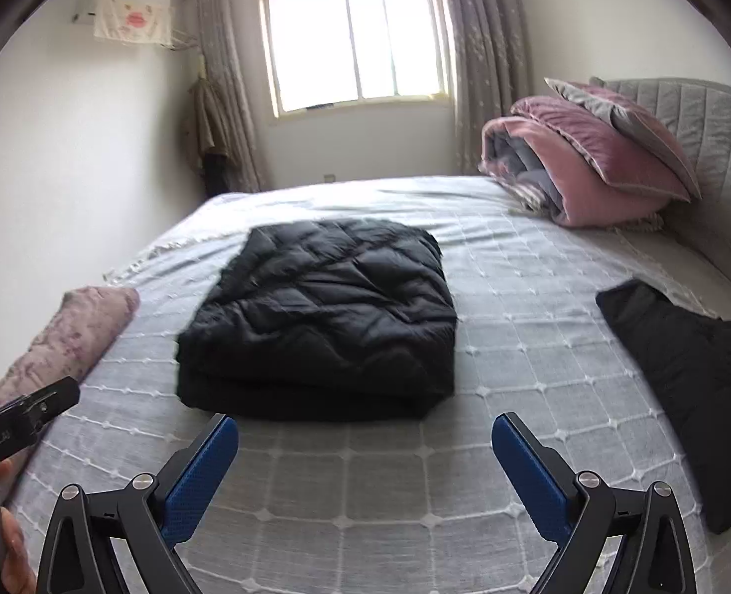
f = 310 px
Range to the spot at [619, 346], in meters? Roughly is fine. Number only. 0.31
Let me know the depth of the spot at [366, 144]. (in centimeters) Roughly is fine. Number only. 230
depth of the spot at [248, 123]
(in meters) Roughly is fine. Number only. 2.06
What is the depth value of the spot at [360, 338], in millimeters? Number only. 275
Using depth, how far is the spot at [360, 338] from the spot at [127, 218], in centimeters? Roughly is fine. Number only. 185
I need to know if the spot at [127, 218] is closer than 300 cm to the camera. yes
